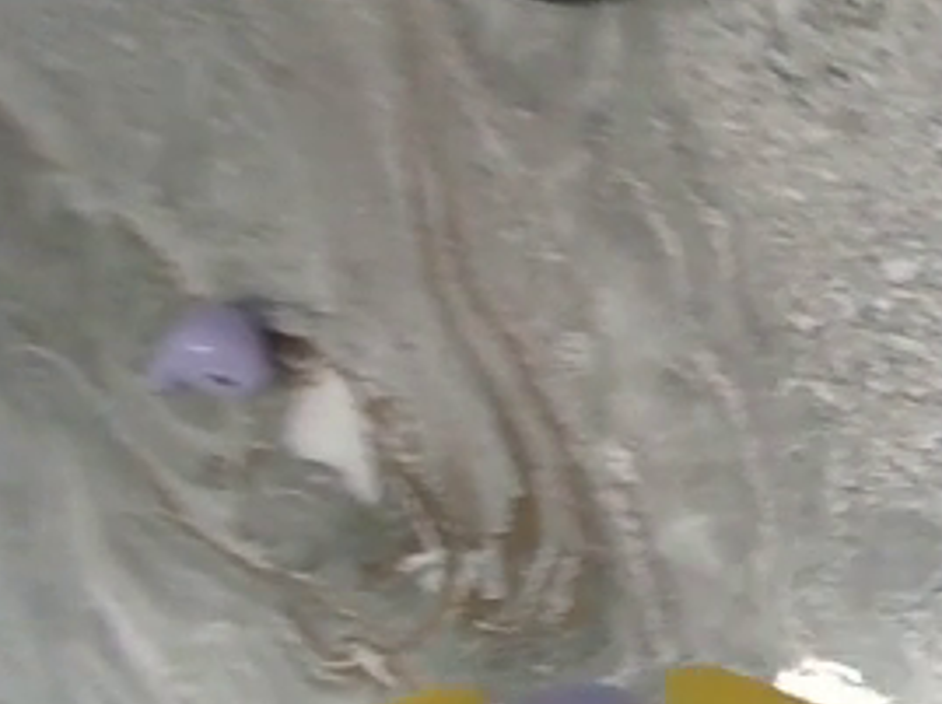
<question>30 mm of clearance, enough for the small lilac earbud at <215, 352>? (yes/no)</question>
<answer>Yes.</answer>
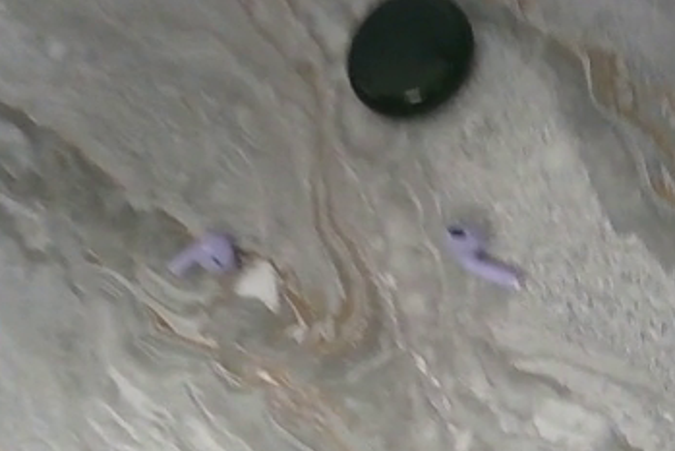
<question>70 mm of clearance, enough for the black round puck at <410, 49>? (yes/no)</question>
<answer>Yes.</answer>
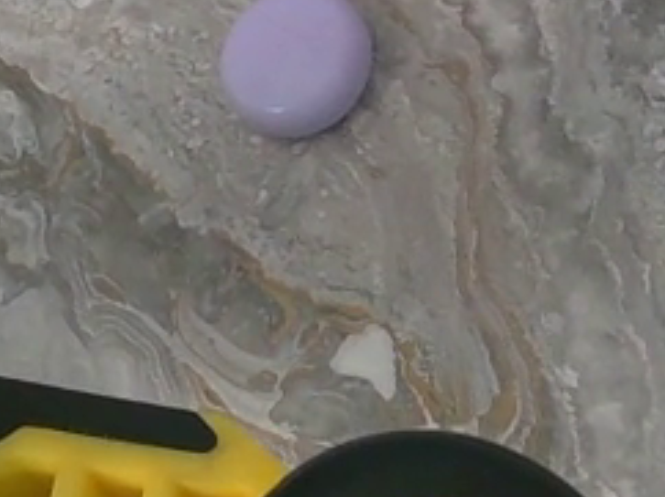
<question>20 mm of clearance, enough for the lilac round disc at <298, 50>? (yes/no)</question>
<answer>No.</answer>
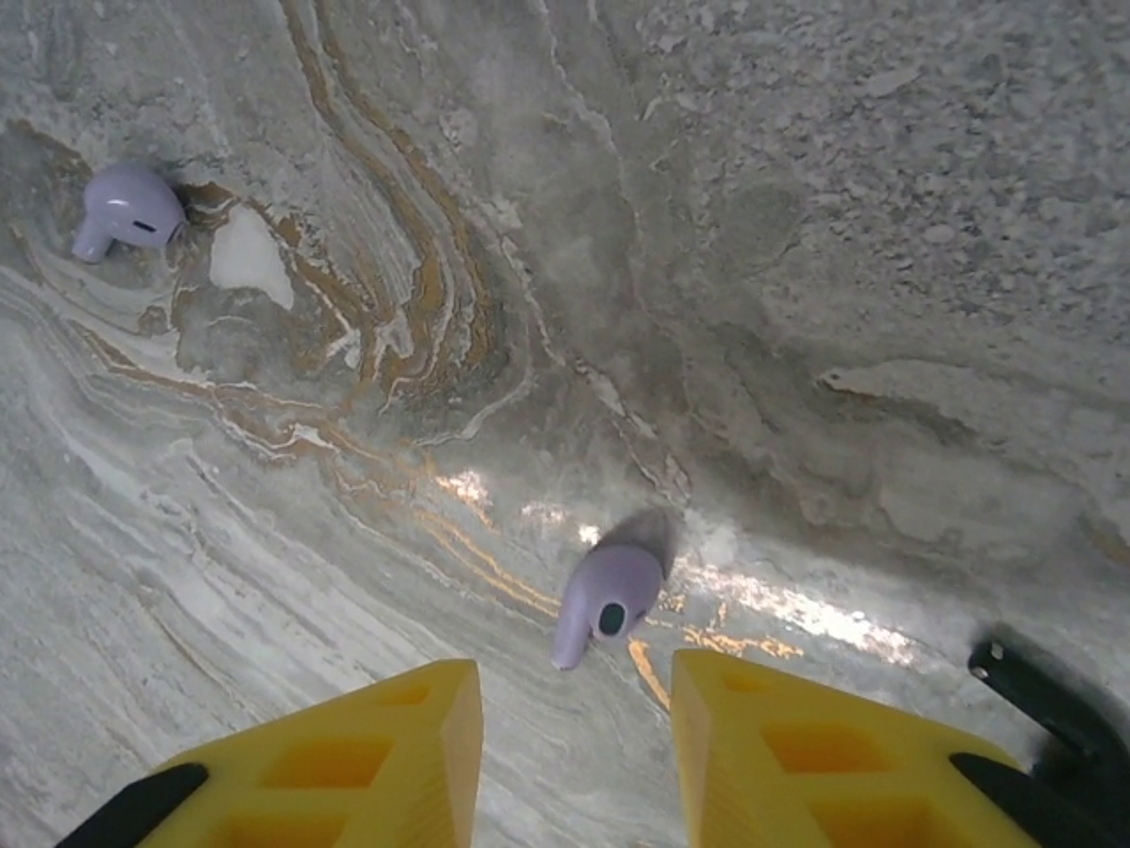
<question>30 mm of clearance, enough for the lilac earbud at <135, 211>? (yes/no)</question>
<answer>Yes.</answer>
